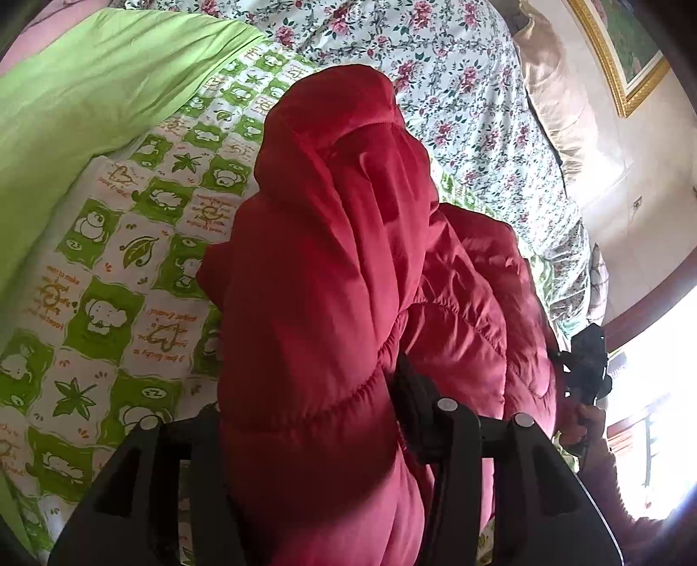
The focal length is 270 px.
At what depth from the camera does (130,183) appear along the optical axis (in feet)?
0.462

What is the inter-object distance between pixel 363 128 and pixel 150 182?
15.7cm

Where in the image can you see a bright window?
(654, 370)

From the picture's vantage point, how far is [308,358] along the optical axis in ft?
0.233

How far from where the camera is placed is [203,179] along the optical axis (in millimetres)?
183

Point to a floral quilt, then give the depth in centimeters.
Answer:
(458, 87), 34.0 centimeters

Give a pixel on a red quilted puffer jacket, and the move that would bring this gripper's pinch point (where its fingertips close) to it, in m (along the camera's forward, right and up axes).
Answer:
(340, 270), offset (-0.049, 0.001, 0.039)

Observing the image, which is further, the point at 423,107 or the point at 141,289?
the point at 423,107

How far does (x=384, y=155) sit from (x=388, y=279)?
0.179 ft

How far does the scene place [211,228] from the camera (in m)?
0.171

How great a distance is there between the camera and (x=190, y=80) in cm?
20.5

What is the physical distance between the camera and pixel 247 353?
7.1 cm

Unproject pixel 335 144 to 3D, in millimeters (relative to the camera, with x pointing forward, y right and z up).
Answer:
(102, -1, 59)

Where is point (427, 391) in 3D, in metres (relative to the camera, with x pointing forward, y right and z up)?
(0.084, 0.031, -0.037)

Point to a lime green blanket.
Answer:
[87, 87]

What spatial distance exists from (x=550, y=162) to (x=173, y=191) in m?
0.842

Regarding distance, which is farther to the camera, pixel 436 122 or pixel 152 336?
pixel 436 122

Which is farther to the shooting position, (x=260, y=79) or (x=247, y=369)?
(x=260, y=79)

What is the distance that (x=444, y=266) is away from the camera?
16.2 cm

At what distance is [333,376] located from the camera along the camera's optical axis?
72mm

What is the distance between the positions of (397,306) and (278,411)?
61mm
